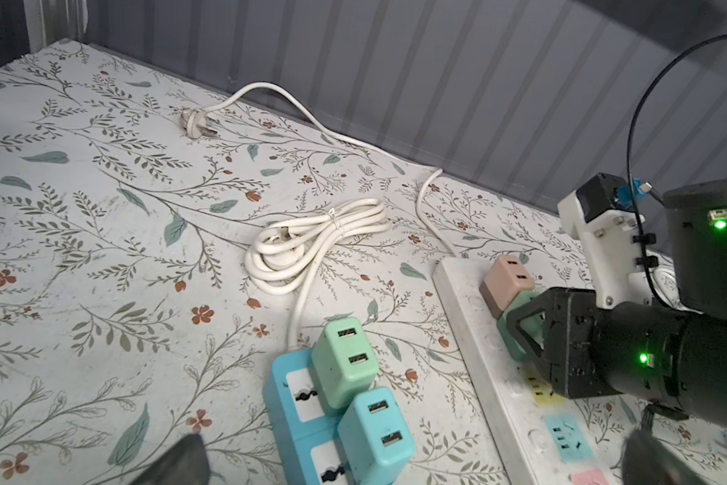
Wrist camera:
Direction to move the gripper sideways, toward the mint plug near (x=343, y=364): left.
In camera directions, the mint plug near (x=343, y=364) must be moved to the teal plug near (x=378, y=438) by 0.02 meters to the right, 0.03 meters down and 0.02 meters back.
